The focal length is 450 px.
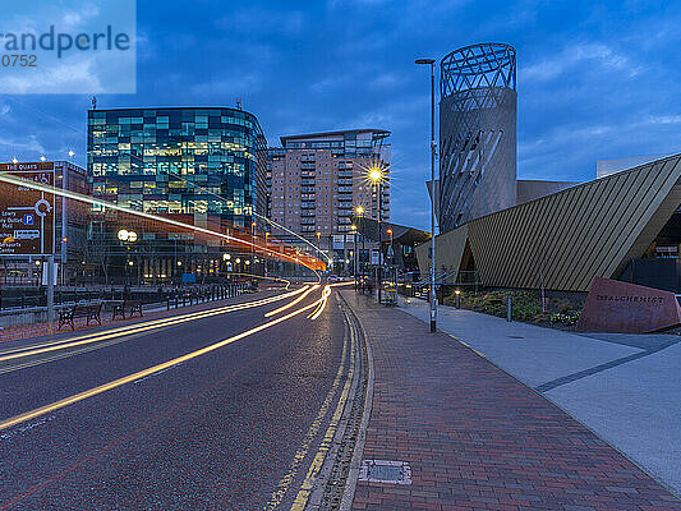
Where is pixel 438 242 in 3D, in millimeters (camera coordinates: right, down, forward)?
(10040, -1364, 46139)

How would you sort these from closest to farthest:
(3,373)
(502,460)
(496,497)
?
(496,497), (502,460), (3,373)

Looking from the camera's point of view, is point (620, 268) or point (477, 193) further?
point (477, 193)

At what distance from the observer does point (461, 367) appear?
10039mm

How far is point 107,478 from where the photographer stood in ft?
15.3

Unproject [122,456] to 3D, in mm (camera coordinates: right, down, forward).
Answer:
(-2587, 2383, 5224)

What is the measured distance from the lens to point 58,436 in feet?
19.1

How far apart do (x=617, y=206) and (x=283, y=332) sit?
15095 mm

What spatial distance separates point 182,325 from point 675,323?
18.3m

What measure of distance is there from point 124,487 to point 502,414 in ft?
16.8

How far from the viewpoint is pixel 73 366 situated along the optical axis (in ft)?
33.9

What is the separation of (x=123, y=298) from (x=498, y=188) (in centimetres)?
4701

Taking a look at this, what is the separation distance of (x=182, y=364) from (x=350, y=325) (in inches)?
400

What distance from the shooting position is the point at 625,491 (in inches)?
173

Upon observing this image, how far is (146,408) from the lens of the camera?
7.11 m

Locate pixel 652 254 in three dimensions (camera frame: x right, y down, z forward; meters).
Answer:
(16.07, -0.03, 23.61)

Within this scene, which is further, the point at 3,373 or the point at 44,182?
the point at 44,182

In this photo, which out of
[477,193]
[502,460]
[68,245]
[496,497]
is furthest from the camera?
[68,245]

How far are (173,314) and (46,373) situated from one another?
46.2 feet

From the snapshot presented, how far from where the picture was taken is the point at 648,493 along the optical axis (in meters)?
4.35

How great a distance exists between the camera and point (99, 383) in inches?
340

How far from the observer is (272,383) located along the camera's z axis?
8838 mm

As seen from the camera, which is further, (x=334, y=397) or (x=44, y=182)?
(x=44, y=182)
